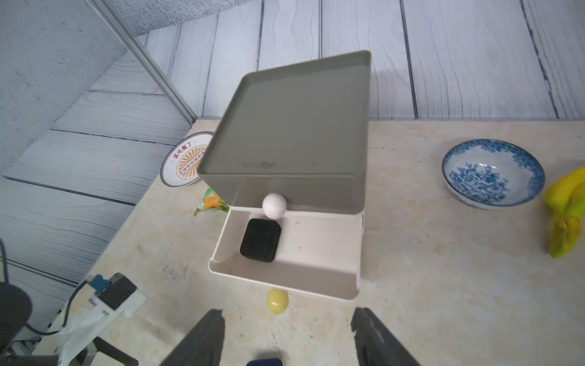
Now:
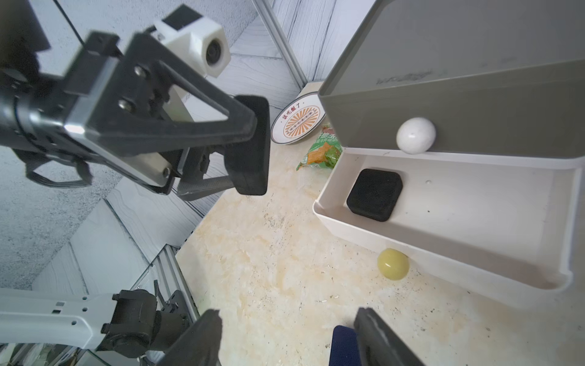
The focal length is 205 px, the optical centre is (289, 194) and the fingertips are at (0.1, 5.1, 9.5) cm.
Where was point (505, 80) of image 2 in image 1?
[312, 179]
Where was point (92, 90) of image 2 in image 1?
out of view
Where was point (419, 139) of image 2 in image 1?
[276, 210]
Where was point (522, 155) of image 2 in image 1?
[335, 211]
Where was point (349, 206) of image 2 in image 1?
[242, 254]
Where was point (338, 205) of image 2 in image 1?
[234, 253]
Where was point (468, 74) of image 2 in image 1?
[294, 172]
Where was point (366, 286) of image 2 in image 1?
[269, 315]
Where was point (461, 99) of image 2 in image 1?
[294, 185]
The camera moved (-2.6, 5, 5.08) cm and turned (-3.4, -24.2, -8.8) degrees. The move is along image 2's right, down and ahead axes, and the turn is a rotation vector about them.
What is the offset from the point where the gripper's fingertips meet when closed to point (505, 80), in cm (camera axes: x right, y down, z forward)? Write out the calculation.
Match in image 1: (312, 179)
Lens distortion: small
Corrected for the turn = (312, 179) rotated by (3.4, 24.2, 8.8) degrees = (414, 175)
Disparity in y = 175 - 80 = 95 px
Pixels from centre = 175 - 194 = -19 px
Depth = (focal length * move down - pixels from centre * move ahead) / disparity = (205 * 5 - (-19) * 5.08) / 95 = (1025 - (-96.52)) / 95 = 1121.52 / 95 = 11.8 cm
Right of the camera ~ 12.5 cm
Down from the camera ~ -6.2 cm
From the fingertips = (right, down, depth) - fingertips = (12.5, -6.2, 11.8) - (0.1, 5.1, 9.5) = (12.4, -11.3, 2.3) cm
Between the fingers? no
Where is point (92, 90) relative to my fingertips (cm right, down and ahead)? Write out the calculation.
Match in image 1: out of view, so can't triangulate
Depth ~ 10.4 cm
Right of the camera ~ -10.0 cm
Down from the camera ~ -5.0 cm
From the fingertips = (right, down, depth) - fingertips = (-10.0, -5.0, 10.4) - (0.1, 5.1, 9.5) = (-10.1, -10.1, 0.9) cm
Between the fingers? no
